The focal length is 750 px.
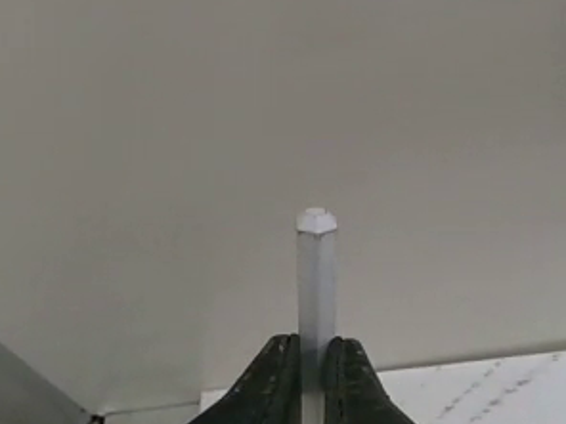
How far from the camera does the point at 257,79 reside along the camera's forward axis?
288 mm

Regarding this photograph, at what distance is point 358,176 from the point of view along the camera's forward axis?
33.6 cm

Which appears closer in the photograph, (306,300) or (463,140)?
(306,300)

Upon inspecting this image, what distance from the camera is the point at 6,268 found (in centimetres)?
39.8

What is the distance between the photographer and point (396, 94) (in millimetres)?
295

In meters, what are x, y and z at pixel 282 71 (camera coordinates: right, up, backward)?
(0.000, 0.052, -0.285)

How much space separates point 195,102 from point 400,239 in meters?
0.135

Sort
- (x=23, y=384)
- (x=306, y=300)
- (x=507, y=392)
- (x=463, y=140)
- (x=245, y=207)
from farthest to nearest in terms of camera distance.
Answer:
(x=23, y=384) → (x=507, y=392) → (x=245, y=207) → (x=463, y=140) → (x=306, y=300)

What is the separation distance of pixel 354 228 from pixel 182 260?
0.092 m

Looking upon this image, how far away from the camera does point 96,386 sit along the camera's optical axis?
0.521 m

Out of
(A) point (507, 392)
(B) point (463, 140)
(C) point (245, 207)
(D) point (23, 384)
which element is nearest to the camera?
(B) point (463, 140)

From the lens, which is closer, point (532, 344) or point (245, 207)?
point (245, 207)

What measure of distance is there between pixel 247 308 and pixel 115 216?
0.108 metres

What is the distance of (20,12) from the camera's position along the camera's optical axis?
26.4 centimetres

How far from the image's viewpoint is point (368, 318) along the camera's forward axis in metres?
0.445

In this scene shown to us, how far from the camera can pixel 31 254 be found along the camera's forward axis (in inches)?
15.25

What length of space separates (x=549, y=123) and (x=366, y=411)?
0.785 feet

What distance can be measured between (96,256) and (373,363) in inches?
8.18

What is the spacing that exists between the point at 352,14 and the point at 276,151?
0.254ft

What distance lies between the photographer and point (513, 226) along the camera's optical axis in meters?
0.368

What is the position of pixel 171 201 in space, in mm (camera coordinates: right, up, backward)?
(-51, 4, -351)

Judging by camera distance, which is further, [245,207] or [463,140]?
[245,207]

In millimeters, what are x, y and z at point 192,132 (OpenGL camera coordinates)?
(-36, 32, -313)
